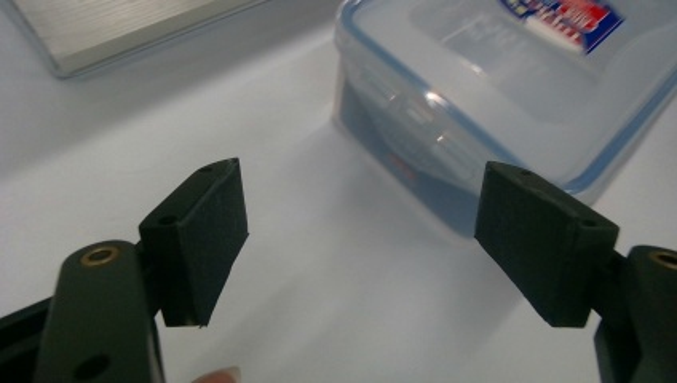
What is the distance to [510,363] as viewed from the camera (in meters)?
0.149

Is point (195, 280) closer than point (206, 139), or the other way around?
point (195, 280)

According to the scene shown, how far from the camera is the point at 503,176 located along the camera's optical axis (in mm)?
93

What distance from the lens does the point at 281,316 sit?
0.147m

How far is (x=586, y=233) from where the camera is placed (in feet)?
0.237

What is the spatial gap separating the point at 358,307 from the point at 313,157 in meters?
0.082

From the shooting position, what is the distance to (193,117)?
0.631 ft

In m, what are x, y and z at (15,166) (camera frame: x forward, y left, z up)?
(0.165, 0.155, 0.012)

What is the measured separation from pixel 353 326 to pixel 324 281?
23 mm

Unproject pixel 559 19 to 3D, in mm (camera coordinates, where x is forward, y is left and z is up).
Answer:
(153, -99, 77)

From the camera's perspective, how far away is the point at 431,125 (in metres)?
0.129

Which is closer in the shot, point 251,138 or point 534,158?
point 534,158

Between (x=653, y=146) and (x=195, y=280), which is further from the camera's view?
(x=653, y=146)

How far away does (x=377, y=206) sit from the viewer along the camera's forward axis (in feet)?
0.587

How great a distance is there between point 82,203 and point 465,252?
18.5 cm

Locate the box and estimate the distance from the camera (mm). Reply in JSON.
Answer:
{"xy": [486, 96], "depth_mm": 129}

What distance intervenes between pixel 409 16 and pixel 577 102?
0.245 feet

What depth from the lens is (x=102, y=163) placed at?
17.2cm
